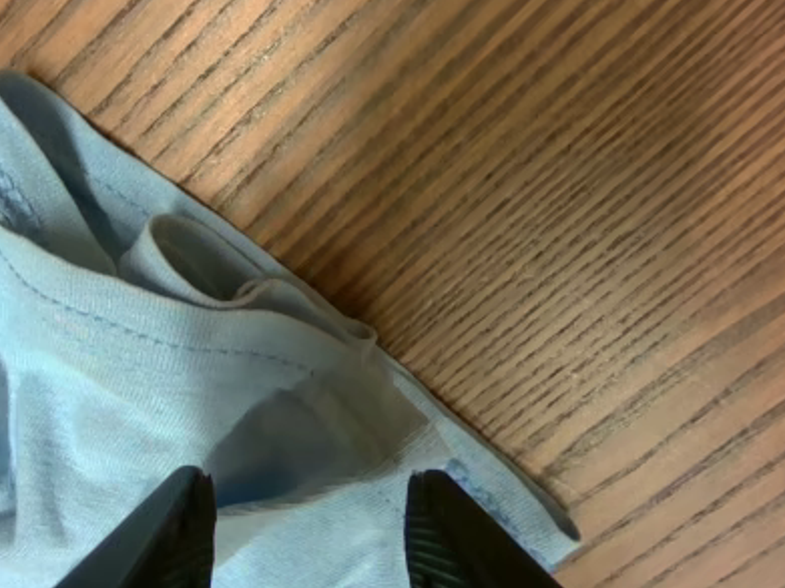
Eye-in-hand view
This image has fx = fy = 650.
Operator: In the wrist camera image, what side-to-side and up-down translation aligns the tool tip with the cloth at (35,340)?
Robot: 0.056 meters left and 0.001 meters up, roughly.
